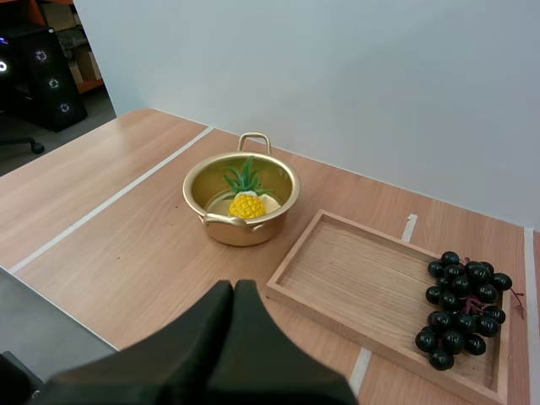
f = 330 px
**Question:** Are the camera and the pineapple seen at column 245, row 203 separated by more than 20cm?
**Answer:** Yes

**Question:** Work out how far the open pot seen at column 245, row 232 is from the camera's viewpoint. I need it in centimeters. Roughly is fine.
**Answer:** Looks like 42cm.

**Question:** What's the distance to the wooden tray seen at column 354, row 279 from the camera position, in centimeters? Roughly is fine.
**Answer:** 42cm, roughly.

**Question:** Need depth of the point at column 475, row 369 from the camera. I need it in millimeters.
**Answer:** That's 339mm.

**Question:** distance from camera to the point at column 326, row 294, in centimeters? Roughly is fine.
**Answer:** The point at column 326, row 294 sits about 40cm away.

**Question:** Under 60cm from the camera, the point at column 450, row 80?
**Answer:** Yes

